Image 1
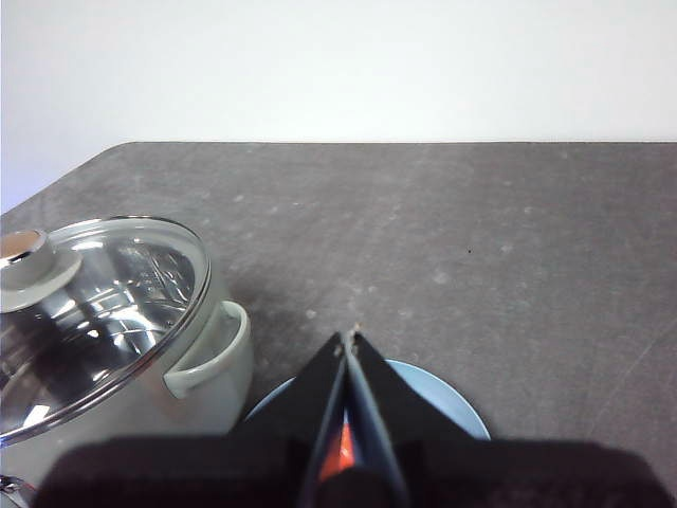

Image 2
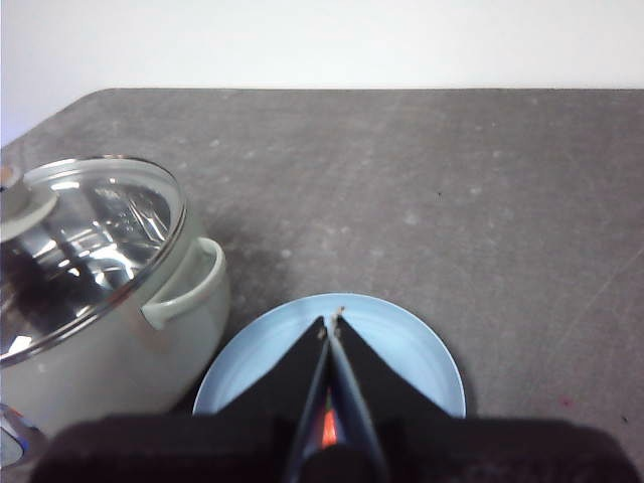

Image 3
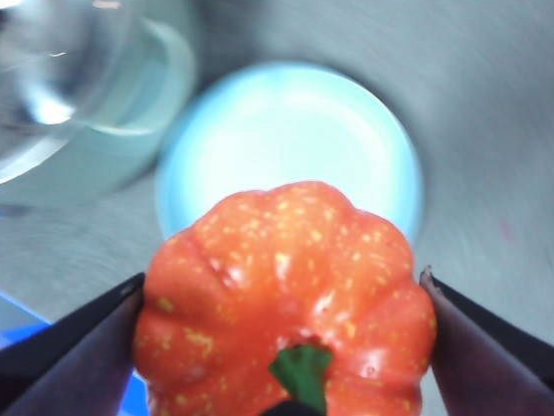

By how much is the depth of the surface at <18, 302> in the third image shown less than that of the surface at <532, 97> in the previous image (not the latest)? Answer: 0.275 m
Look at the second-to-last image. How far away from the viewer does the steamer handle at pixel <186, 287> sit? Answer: 0.329 m
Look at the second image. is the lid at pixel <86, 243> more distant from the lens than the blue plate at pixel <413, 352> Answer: yep
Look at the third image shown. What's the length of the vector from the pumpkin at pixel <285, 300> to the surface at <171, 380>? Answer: 0.030 m
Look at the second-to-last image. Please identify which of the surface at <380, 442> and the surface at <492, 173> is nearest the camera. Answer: the surface at <380, 442>
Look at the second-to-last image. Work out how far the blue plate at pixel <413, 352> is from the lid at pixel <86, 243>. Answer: 0.328 m
